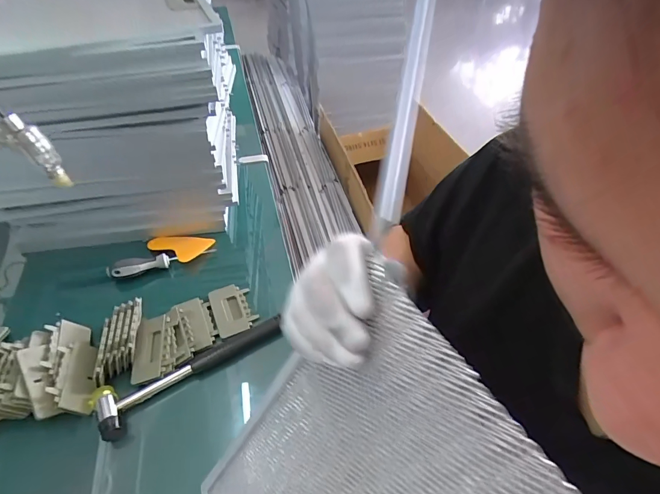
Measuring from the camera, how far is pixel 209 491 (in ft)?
1.268

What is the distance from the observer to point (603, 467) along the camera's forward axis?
207mm

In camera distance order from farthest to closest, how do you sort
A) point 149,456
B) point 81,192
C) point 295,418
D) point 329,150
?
point 329,150 → point 149,456 → point 81,192 → point 295,418

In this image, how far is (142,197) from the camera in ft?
1.965

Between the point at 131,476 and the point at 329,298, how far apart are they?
0.852 meters

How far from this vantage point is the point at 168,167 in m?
0.566

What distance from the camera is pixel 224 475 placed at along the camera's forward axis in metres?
0.365

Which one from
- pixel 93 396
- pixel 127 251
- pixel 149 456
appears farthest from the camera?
pixel 149 456

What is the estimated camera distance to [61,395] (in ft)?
1.440

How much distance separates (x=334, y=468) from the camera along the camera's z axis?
0.876 ft

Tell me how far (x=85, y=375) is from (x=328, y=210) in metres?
0.666

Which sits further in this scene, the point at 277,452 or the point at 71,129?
the point at 71,129

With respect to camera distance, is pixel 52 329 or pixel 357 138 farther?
pixel 357 138

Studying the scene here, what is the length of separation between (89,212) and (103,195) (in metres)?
0.049

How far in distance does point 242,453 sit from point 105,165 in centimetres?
43.2

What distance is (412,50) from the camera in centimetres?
26.9

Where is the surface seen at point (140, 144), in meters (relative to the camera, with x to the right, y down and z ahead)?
(-0.256, -0.138, 0.528)

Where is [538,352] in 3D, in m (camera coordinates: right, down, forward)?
(0.140, 0.071, 0.258)

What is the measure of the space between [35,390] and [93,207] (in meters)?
0.279

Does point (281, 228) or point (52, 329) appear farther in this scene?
point (281, 228)

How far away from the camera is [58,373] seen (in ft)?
1.482

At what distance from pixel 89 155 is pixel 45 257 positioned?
0.805 feet

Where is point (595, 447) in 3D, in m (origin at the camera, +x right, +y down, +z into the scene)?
(0.147, 0.111, 0.212)
